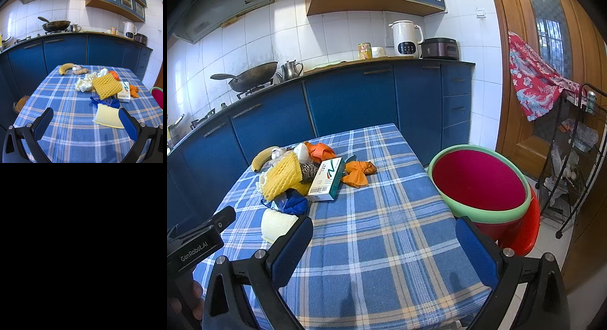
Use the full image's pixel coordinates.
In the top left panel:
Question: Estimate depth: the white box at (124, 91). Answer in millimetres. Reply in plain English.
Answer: The white box at (124, 91) lies at roughly 249 millimetres from the camera.

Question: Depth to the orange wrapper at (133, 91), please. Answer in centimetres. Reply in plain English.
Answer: Along the camera's viewing axis, the orange wrapper at (133, 91) is 26.4 centimetres out.

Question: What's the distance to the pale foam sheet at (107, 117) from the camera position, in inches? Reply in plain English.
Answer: Looking through the camera, the pale foam sheet at (107, 117) is about 6.8 inches away.

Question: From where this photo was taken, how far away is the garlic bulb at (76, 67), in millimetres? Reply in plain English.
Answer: The distance from the camera to the garlic bulb at (76, 67) is 431 millimetres.

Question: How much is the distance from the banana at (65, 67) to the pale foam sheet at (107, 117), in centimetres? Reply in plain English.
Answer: The banana at (65, 67) and the pale foam sheet at (107, 117) are 36.7 centimetres apart.

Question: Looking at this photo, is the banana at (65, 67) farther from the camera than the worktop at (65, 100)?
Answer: Yes.

